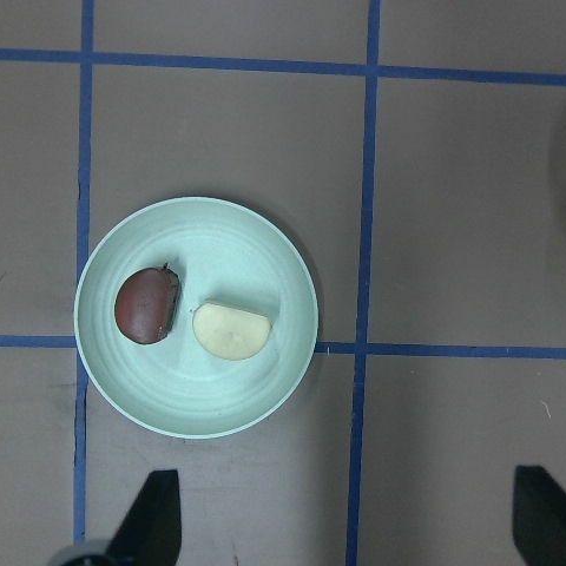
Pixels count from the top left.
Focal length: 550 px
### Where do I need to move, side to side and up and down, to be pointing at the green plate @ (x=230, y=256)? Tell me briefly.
73 millimeters left and 49 millimeters up, roughly.

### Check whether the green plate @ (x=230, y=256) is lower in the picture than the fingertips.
No.

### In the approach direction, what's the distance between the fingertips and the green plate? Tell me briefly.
314 millimeters in the pointing direction.

